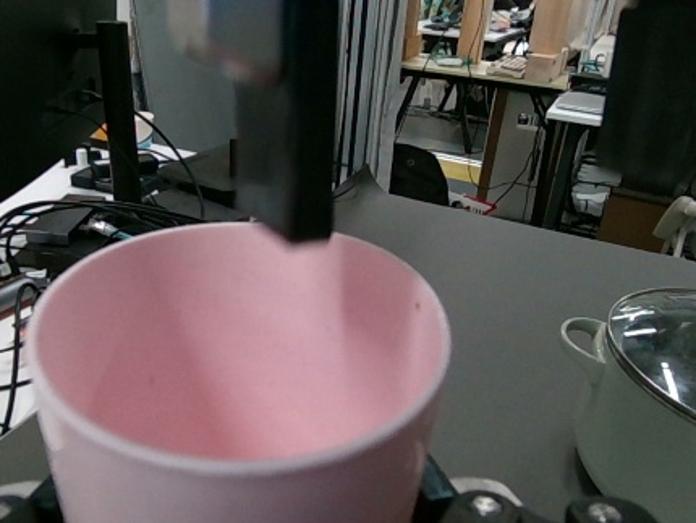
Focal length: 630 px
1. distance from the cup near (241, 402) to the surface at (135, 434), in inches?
About 1.0 in.
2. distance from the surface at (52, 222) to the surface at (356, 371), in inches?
About 33.3 in.
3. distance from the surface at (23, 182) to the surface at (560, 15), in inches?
About 87.3 in.
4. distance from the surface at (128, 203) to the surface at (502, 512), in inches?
About 33.5 in.
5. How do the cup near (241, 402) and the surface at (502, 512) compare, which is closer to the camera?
Looks like the surface at (502, 512).
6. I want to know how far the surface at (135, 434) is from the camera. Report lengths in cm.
Looks like 13.1 cm.
